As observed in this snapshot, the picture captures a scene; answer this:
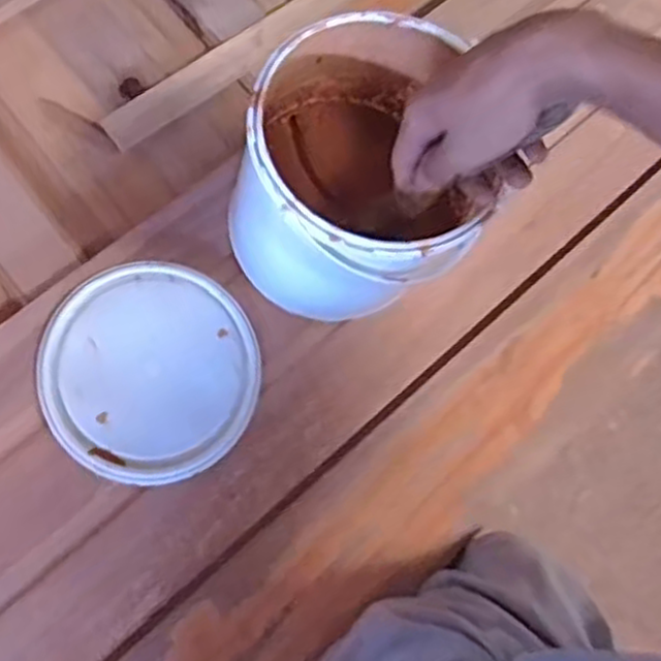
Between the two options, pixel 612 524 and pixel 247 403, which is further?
pixel 612 524

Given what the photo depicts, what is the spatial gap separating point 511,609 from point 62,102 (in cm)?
56.0

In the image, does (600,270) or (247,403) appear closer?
(247,403)

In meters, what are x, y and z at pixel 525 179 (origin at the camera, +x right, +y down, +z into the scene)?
(0.118, -0.096, 0.492)

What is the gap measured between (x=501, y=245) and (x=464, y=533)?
0.829 feet

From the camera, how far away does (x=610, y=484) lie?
165.7 centimetres

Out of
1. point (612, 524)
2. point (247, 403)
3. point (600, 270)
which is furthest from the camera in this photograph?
point (612, 524)

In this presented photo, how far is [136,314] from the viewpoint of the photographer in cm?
62.0

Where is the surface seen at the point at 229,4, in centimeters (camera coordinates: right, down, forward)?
(-10.4, -33.9, 75.5)

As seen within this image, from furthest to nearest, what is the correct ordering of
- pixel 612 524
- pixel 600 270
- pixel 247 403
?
pixel 612 524 → pixel 600 270 → pixel 247 403

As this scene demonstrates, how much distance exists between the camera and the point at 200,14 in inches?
29.51

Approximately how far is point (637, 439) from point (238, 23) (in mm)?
1312

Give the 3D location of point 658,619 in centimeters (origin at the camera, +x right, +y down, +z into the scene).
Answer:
(58.6, 52.0, 160.3)

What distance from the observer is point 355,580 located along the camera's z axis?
24.58 inches

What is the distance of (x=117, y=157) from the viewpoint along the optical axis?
2.273 ft

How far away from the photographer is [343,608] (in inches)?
24.42

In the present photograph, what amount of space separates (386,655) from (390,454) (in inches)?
7.41

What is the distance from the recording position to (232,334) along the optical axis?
0.633 metres

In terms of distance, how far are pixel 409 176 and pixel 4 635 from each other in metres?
0.439

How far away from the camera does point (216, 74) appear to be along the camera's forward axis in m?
0.706

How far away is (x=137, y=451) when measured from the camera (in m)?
0.598

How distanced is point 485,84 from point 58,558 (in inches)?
17.70
